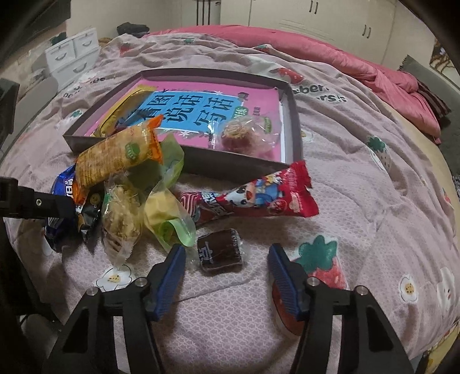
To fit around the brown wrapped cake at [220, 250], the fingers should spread 2.8cm.
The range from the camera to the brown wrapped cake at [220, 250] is 11.1cm.
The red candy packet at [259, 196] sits 11.3cm from the camera.
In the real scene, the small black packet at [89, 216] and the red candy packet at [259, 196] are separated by 14.0cm, point to point.
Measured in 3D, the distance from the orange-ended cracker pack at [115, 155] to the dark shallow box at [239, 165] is 10.2cm.
